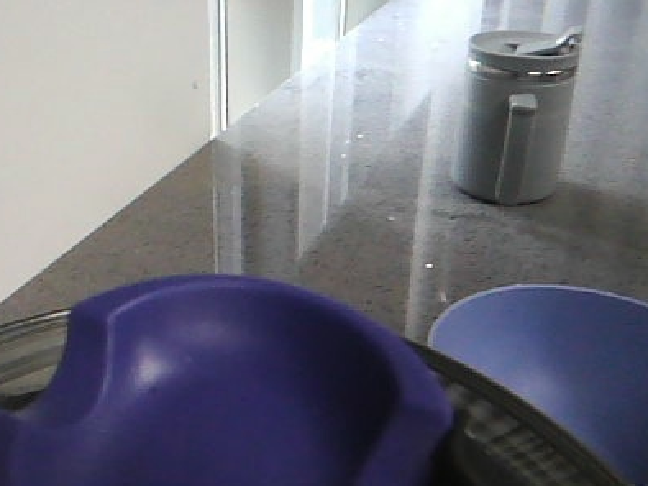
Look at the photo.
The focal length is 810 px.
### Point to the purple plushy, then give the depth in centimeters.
No purple plushy visible.

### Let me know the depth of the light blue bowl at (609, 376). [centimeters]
42.0

